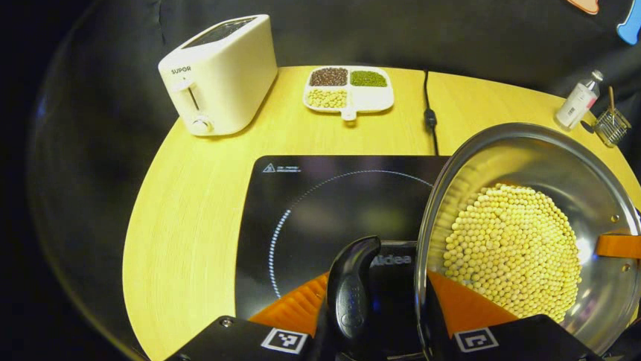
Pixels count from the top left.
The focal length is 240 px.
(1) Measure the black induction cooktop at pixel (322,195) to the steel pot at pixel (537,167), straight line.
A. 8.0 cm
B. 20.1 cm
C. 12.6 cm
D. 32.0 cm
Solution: B. 20.1 cm
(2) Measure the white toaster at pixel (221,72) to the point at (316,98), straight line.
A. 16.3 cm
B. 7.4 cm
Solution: A. 16.3 cm
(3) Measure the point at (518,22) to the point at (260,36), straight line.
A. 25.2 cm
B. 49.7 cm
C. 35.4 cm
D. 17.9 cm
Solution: B. 49.7 cm
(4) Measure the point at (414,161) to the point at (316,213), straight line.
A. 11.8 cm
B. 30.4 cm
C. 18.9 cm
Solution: A. 11.8 cm
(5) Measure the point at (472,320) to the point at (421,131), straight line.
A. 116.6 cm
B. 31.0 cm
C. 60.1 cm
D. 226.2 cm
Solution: B. 31.0 cm
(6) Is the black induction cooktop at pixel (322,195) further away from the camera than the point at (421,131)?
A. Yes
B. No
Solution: B. No
